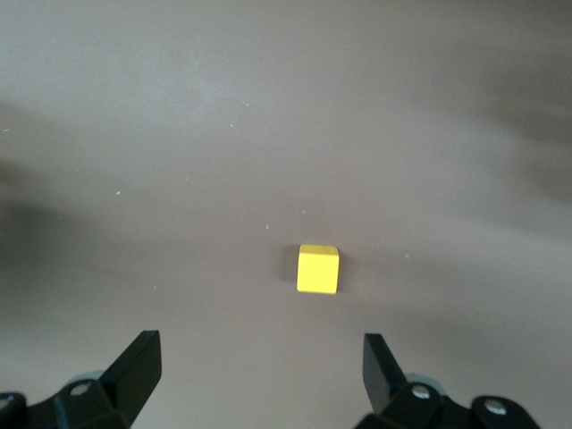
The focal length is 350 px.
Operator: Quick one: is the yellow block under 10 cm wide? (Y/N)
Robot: Y
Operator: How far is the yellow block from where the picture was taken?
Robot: ~42.3 cm
